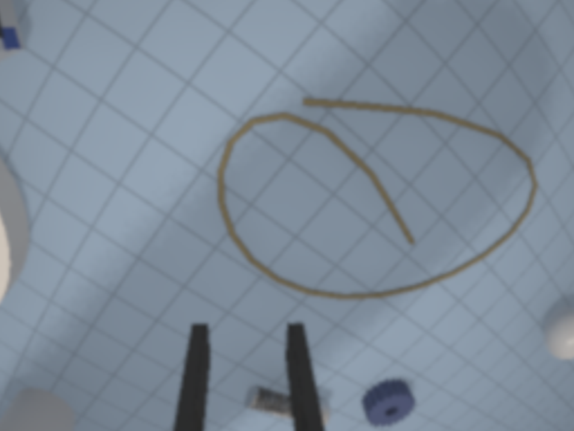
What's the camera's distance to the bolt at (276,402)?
approximately 22.7 centimetres

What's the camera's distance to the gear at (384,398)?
approximately 24.1 centimetres

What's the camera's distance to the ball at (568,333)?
approximately 22.9 centimetres

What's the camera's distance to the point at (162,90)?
approximately 16.6 centimetres

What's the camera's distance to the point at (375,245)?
approximately 21.2 centimetres

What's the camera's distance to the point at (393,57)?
approximately 17.4 centimetres

